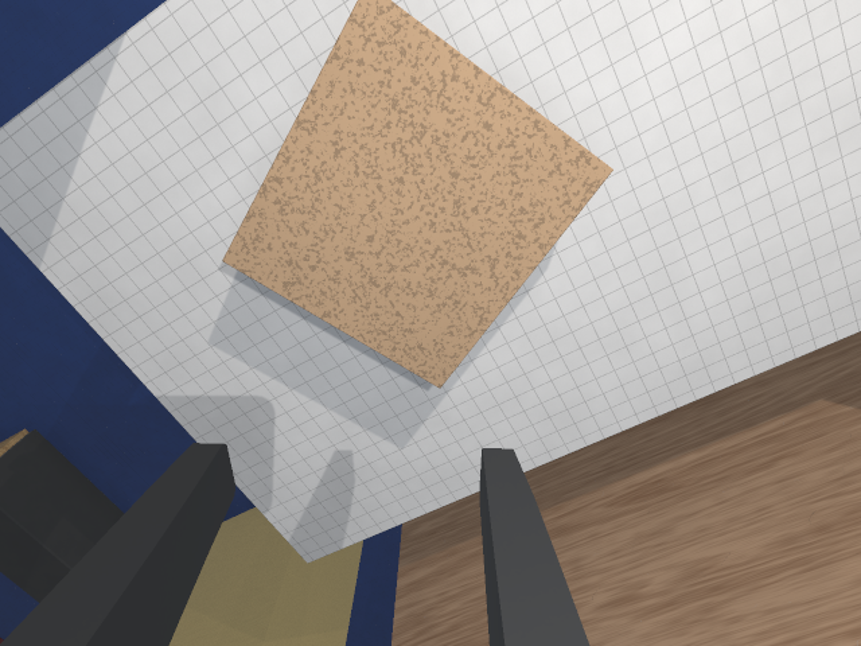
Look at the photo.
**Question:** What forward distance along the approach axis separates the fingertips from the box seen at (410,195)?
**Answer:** 26.9 cm

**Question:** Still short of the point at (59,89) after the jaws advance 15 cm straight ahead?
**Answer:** yep

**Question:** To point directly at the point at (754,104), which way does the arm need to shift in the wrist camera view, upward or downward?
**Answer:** up

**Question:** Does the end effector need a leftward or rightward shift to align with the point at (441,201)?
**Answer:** right

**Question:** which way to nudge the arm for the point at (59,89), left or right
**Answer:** left

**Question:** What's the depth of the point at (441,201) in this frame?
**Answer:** 37.3 cm

